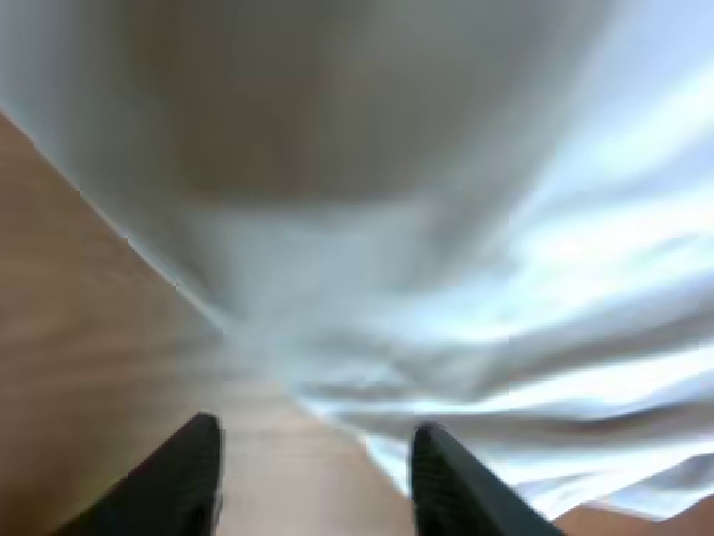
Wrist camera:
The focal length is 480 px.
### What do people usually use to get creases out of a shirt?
A clothes iron

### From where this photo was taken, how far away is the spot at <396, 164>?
14.8 centimeters

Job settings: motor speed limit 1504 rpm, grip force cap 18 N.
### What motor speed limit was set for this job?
The motor speed limit is 1504 rpm.

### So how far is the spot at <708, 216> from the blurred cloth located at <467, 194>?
8.1 centimeters

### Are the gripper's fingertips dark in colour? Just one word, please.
Yes

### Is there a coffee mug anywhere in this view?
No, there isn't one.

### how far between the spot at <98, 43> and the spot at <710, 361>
24.2 centimeters

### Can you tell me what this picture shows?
A blurry close-up of pale, wrinkled fabric lying on a brown, wood-like surface, with two dark gripper fingertips at the bottom edge.

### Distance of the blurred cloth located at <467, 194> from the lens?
15.5 centimeters

